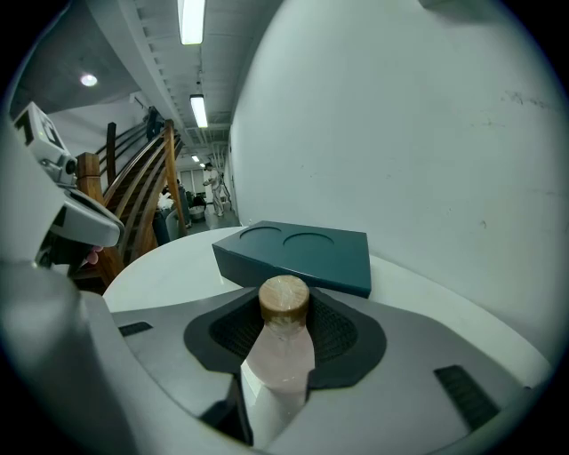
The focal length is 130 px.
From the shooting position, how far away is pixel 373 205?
10.53 inches

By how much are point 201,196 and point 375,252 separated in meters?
4.869

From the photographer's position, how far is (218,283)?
0.228 m

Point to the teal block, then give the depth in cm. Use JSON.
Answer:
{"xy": [302, 253], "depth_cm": 19.4}

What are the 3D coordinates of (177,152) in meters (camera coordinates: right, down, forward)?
(-3.014, -2.012, 2.911)

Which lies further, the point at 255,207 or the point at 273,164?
the point at 255,207

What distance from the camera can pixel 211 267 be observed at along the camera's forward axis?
27.4cm

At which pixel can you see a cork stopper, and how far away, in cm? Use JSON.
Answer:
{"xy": [284, 297], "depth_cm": 8.6}

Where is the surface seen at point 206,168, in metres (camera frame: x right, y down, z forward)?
(-2.443, -1.742, 3.689)

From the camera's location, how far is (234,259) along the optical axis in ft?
0.657

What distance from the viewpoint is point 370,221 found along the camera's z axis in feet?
0.924

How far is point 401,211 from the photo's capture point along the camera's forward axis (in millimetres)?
213

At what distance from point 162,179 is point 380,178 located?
128.13 inches

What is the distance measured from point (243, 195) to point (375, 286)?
206.5cm

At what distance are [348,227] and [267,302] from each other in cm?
32.3

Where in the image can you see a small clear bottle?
(282, 352)

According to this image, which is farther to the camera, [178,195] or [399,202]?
[178,195]

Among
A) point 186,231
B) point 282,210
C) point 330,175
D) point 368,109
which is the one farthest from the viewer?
point 186,231

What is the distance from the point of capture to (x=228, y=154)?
12.863 feet

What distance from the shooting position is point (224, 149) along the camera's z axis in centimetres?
420.3
